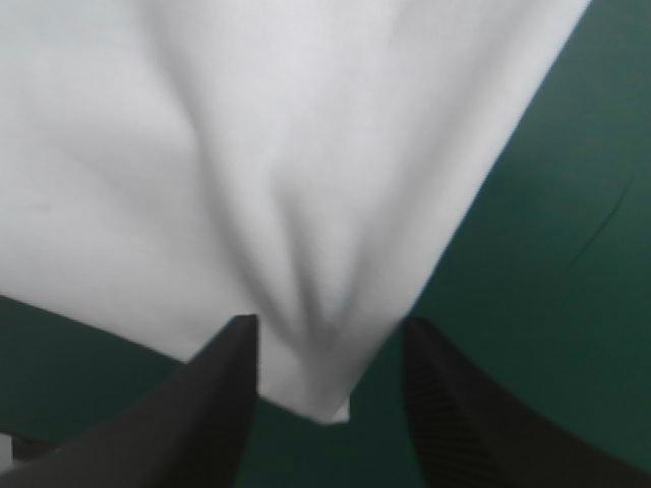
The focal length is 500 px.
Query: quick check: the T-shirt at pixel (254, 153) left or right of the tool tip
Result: Left.
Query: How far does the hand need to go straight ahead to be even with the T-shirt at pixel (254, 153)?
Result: Approx. 4.2 cm.
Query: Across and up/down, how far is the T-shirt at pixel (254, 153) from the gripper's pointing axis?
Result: 2.2 cm to the left, 4.0 cm up.
